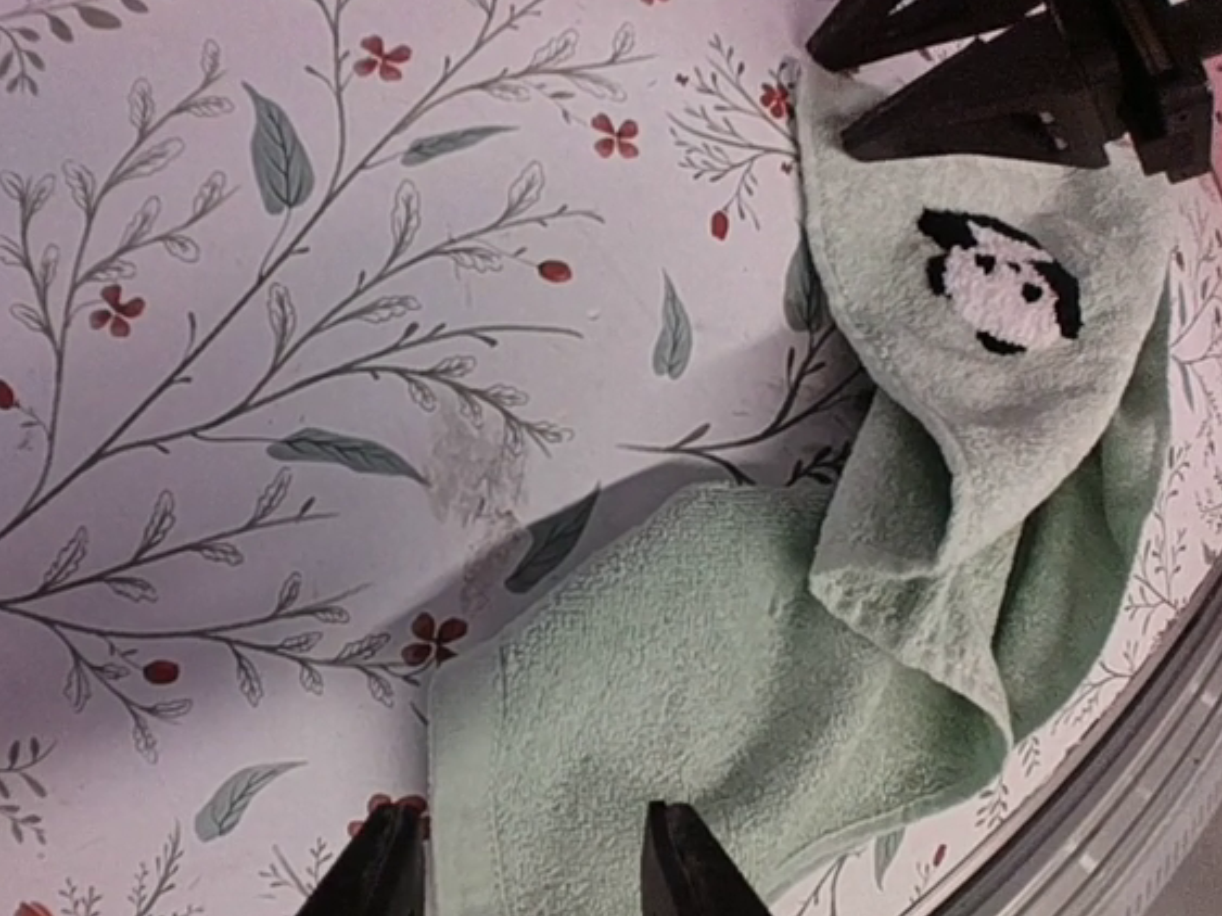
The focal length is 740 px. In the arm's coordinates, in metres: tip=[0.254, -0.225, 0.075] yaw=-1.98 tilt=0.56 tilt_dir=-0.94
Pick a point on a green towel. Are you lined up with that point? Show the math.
Green towel: pixel (810, 665)
Going straight down, the gripper lands at: (454, 721)
Gap right in the image: about 0.084 m
Gap up in the image: about 0.006 m
Image right, in the arm's axes = (cos(yaw), sin(yaw)) = (cos(-1.98), sin(-1.98)) = (-0.398, -0.917)
Image up, in the arm's axes = (-sin(yaw), cos(yaw)) = (0.917, -0.398)
Move = gap right * image right + gap up * image up = 0.084 * (-0.398, -0.917) + 0.006 * (0.917, -0.398) = (-0.028, -0.079) m
Goal = tip + move = (0.254, -0.225) + (-0.028, -0.079) = (0.226, -0.304) m
Length of the move = sqrt((-0.028)^2 + (-0.079)^2) = 0.084 m
Lined up (within 0.02 m)? 0.084 >= 0.02, so no
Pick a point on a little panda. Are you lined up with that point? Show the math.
Little panda: pixel (999, 276)
Going straight down, the gripper lands at: (454, 721)
Gap right in the image: about 0.161 m
Gap up in the image: about 0.110 m
Image right, in the arm's axes = (cos(yaw), sin(yaw)) = (cos(-1.98), sin(-1.98)) = (-0.398, -0.917)
Image up, in the arm's axes = (-sin(yaw), cos(yaw)) = (0.917, -0.398)
Move = gap right * image right + gap up * image up = 0.161 * (-0.398, -0.917) + 0.110 * (0.917, -0.398) = (0.037, -0.191) m
Goal = tip + move = (0.254, -0.225) + (0.037, -0.191) = (0.291, -0.416) m
Length of the move = sqrt(0.037^2 + (-0.191)^2) = 0.195 m
Lined up (within 0.02 m)? 0.195 >= 0.02, so no
